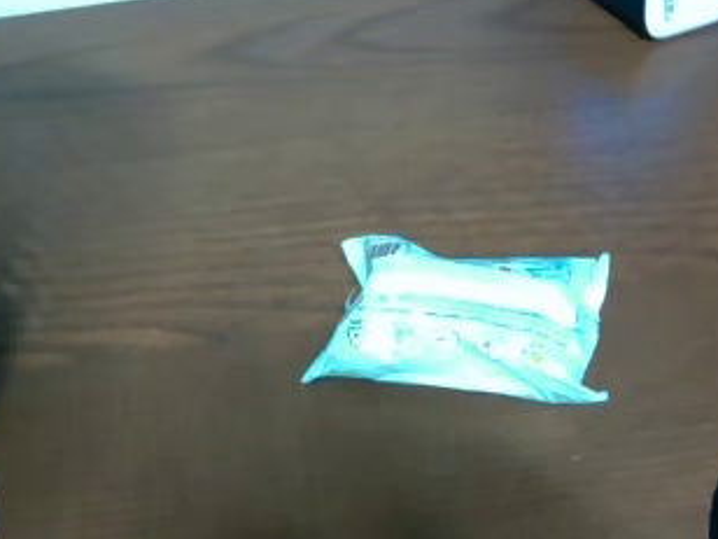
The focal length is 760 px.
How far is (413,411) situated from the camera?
319 mm

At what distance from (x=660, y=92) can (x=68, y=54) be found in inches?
15.71

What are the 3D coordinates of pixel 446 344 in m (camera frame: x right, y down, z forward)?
(0.036, 0.030, 0.318)

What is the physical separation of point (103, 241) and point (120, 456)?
5.13 inches

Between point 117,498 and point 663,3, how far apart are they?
41.0 cm

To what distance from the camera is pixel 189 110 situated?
0.47m

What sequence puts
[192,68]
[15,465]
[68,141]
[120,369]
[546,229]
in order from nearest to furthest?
[15,465], [120,369], [546,229], [68,141], [192,68]

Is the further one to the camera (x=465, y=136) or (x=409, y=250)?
(x=465, y=136)

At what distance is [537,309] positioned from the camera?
0.33 m

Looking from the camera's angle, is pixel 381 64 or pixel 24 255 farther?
pixel 381 64

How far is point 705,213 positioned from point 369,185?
0.17 m

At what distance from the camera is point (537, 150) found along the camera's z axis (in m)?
0.42

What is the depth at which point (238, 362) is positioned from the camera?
34.2cm

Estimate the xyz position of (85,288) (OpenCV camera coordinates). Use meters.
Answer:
(-0.137, 0.009, 0.378)

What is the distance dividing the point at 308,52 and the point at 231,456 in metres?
0.29

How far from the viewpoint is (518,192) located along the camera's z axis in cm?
40.2

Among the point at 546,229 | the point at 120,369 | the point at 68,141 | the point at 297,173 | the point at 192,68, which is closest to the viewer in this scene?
the point at 120,369

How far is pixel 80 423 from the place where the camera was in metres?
0.33

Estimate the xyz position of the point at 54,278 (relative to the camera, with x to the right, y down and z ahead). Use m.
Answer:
(-0.155, 0.004, 0.384)

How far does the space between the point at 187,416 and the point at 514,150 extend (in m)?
0.23

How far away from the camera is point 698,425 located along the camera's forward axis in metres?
0.30

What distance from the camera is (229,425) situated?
1.051 ft

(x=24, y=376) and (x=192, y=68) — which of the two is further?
(x=192, y=68)
